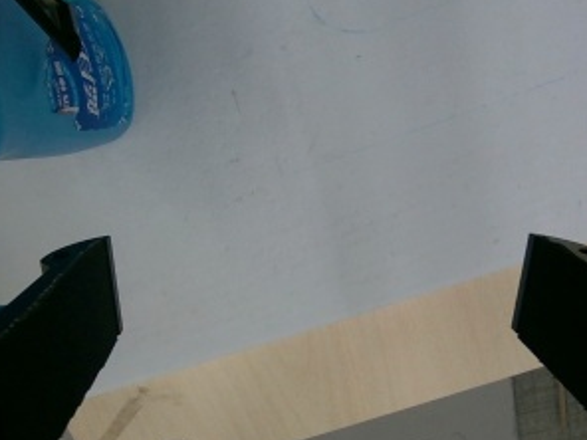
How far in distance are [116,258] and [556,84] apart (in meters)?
0.332

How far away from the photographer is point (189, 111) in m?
0.286

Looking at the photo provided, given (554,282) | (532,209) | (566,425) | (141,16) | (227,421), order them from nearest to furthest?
(554,282) → (141,16) → (532,209) → (227,421) → (566,425)

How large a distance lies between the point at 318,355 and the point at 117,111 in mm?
248

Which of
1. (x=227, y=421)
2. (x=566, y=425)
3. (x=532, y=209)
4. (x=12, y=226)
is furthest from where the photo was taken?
(x=566, y=425)

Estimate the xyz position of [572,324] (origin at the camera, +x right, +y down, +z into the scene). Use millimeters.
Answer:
(53, 20, 85)

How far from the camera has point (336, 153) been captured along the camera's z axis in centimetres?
30.2

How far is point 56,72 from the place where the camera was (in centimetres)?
17.3

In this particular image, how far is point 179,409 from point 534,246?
354mm

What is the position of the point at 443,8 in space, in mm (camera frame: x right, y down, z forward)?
(95, -135, 282)

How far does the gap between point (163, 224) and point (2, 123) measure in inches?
6.92

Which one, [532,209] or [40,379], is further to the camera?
[532,209]

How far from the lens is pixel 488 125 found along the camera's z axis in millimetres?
306

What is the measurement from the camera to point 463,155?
0.310 metres

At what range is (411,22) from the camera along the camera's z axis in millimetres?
283

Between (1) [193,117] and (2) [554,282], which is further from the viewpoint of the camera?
(1) [193,117]

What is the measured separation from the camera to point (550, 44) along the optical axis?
0.967 feet

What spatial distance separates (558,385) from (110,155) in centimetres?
129.0

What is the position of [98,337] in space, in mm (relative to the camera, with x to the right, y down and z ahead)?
(-42, 25, 89)

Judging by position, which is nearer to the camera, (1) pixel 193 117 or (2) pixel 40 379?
(2) pixel 40 379

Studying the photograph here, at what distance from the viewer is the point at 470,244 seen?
331 mm

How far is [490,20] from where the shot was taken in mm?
287

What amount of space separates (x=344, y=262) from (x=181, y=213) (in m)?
0.125
